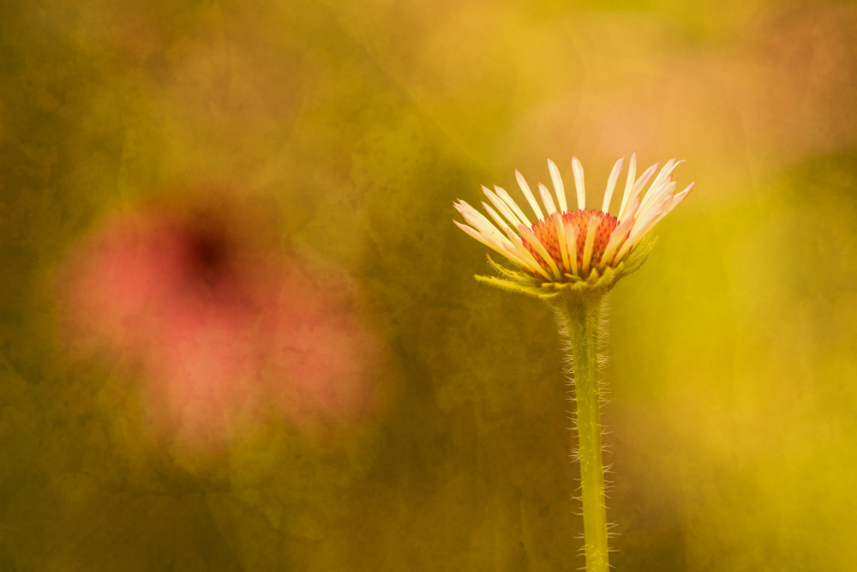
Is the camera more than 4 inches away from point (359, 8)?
yes
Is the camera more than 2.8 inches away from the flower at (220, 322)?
yes
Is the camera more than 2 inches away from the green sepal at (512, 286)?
yes
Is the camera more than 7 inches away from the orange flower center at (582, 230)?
no
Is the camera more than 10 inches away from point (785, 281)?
no
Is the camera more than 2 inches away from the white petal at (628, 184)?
yes
